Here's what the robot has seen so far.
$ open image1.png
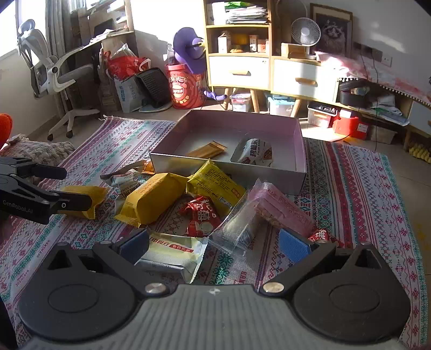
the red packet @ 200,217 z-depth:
23.6 centimeters
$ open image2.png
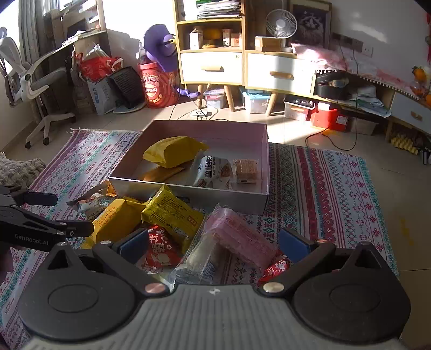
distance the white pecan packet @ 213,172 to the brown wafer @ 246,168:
6.4 centimeters
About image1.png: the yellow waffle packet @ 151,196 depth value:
25.7 centimeters
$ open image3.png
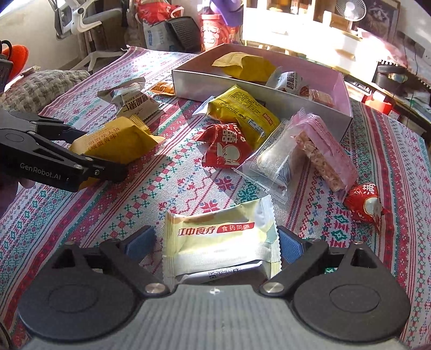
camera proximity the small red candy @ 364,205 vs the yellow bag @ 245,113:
the small red candy
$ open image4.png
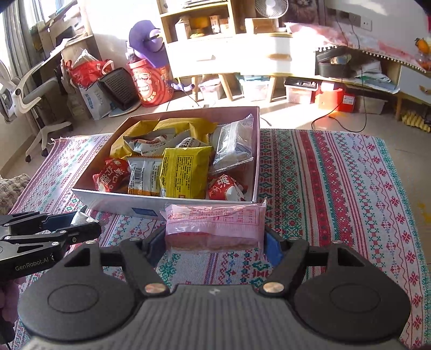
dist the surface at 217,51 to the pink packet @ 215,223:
102.6 centimeters
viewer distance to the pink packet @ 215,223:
12.2 centimeters
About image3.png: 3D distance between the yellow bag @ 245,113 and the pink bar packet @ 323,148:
8.5 centimeters
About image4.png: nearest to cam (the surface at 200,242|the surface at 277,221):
the surface at 200,242
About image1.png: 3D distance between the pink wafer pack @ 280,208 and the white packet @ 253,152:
11.4 centimeters
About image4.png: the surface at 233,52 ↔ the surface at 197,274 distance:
101.5 centimeters
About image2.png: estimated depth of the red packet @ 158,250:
22.2 centimeters
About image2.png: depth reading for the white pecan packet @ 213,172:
29.2 centimeters
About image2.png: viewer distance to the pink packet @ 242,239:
21.7 centimeters
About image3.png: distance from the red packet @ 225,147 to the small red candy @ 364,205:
13.3 centimeters
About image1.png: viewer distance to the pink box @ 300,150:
31.8 centimeters
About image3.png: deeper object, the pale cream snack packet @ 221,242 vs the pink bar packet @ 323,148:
the pink bar packet
